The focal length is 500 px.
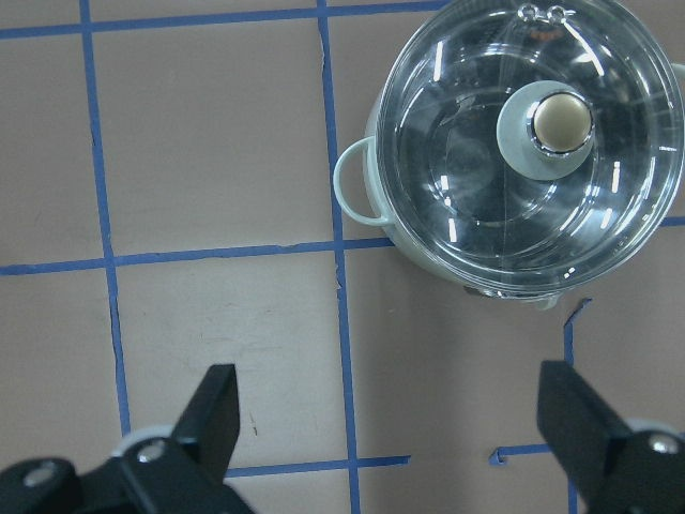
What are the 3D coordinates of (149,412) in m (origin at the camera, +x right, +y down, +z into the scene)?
(-0.216, 0.169, 0.534)

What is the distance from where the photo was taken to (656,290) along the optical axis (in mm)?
538

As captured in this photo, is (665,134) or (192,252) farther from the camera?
(192,252)

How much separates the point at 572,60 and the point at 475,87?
0.08m

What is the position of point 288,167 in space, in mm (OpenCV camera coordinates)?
(-65, -91, 519)

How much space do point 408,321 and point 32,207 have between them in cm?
40.8

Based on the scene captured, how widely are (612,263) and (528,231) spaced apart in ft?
0.27

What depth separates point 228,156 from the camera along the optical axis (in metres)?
0.52

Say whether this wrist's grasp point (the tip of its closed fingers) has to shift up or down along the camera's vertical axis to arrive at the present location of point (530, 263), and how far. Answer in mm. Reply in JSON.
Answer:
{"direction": "up", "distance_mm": 31}

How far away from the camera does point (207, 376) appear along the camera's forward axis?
0.14m

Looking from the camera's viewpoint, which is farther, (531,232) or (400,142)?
(531,232)

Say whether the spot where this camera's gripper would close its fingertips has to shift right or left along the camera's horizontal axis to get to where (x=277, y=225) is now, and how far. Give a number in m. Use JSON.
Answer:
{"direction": "left", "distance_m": 0.088}

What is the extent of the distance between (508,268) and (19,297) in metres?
0.49

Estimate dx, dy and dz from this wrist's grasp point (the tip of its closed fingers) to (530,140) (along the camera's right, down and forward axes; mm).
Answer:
(109, -116, 177)

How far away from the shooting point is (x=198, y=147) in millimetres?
515

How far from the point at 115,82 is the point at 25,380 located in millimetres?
326

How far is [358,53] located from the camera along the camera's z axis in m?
0.51

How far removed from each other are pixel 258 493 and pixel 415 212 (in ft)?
1.18

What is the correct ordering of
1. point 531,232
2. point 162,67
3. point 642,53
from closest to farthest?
point 642,53, point 531,232, point 162,67

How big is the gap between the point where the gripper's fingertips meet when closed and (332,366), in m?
0.39

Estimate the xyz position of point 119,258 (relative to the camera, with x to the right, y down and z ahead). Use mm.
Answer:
(-242, 4, 521)

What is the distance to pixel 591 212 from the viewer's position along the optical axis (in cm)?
42.2

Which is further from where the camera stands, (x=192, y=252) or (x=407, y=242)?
(x=192, y=252)

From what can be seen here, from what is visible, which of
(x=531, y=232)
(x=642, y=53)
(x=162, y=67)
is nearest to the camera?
(x=642, y=53)

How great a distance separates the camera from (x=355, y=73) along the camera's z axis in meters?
0.51

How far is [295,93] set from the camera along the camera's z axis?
0.51 meters

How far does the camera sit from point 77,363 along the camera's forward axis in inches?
20.79
